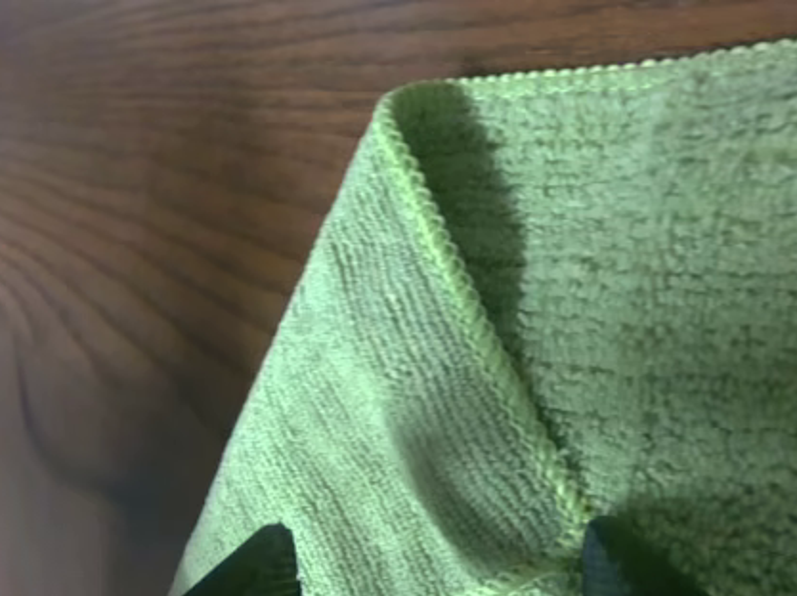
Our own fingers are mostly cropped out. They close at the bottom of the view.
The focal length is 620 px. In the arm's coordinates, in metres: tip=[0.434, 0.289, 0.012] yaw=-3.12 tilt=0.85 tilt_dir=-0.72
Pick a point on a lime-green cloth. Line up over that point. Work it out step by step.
Lime-green cloth: pixel (669, 304)
Spot straight below the gripper: (483, 552)
Offset right in the image ≈ 0.032 m
Offset up in the image ≈ 0.039 m
Image right, in the arm's axes = (cos(yaw), sin(yaw)) = (cos(-3.12), sin(-3.12)) = (-1.000, -0.022)
Image up, in the arm's axes = (-sin(yaw), cos(yaw)) = (0.022, -1.000)
Move = offset right * image right + offset up * image up = 0.032 * (-1.000, -0.022) + 0.039 * (0.022, -1.000) = (-0.031, -0.040) m
Goal = tip + move = (0.434, 0.289) + (-0.031, -0.040) = (0.403, 0.249) m
Length of the move = sqrt((-0.031)^2 + (-0.040)^2) = 0.051 m
Lined up before the move (within 0.02 m)? 0.051 >= 0.02, so no
